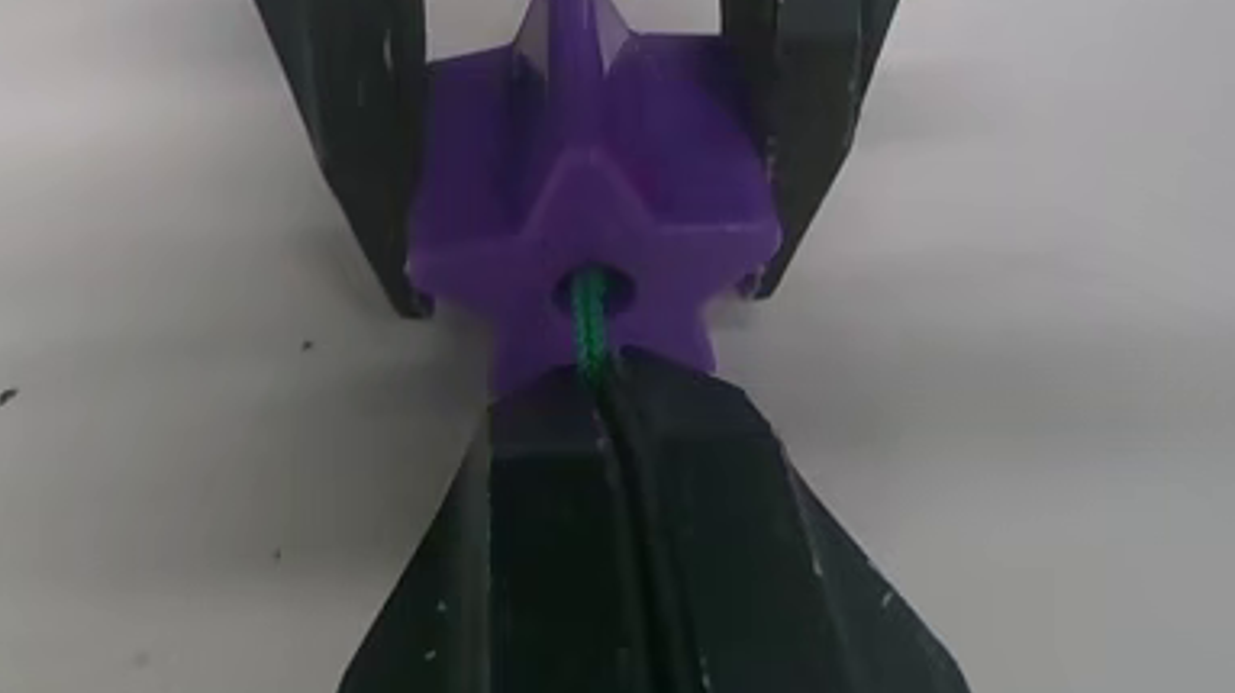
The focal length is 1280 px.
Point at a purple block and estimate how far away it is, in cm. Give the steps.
Pixel: (591, 143)
Edges: (420, 187), (754, 151)
Size in the image = √((754 - 420)² + (187 - 151)²) = 336 px
Actual size ≈ 3.0 cm
Depth = focal length × actual size / size in the image = 1280 × 3.0 / 336 = 11.4 cm
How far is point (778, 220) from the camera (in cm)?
11.2
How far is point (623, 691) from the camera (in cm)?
6.2
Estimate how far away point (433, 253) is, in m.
0.113
